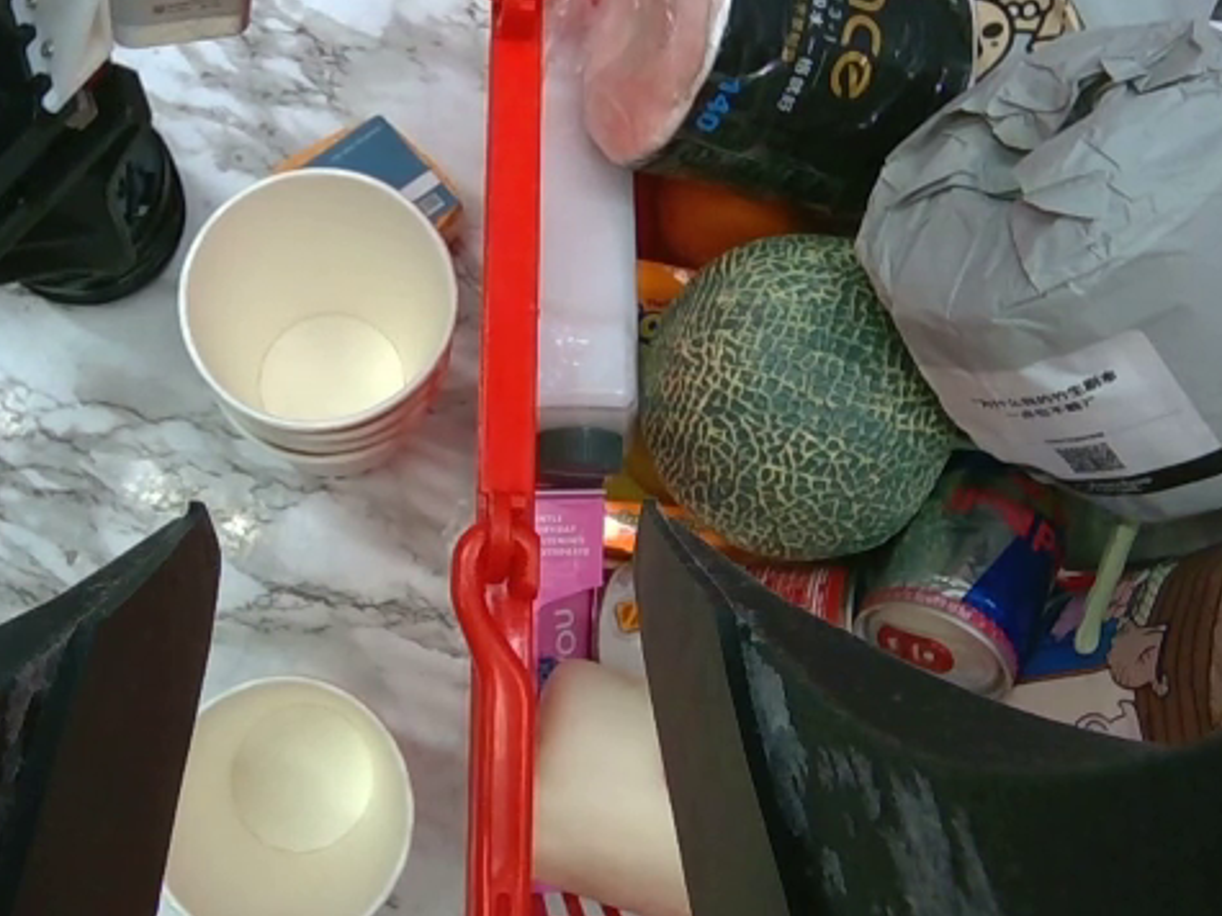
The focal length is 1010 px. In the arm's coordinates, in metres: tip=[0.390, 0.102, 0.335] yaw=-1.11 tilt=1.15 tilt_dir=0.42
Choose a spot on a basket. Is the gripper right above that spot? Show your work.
Basket: at (513, 299)
Going straight down, the gripper lands at: (395, 646)
Gap right in the picture: about 0.025 m
Gap up in the picture: about 0.073 m
Picture right, in the arm's axes = (cos(yaw), sin(yaw)) = (cos(-1.11), sin(-1.11)) = (0.445, -0.896)
Picture up, in the arm's axes = (-sin(yaw), cos(yaw)) = (0.896, 0.445)
Move = gap right * picture right + gap up * picture up = 0.025 * (0.445, -0.896) + 0.073 * (0.896, 0.445) = (0.077, 0.010) m
Goal = tip + move = (0.390, 0.102) + (0.077, 0.010) = (0.467, 0.112) m
Distance to move = sqrt(0.077^2 + 0.010^2) = 0.078 m
Lined up (within 0.02 m)? 0.078 >= 0.02, so no
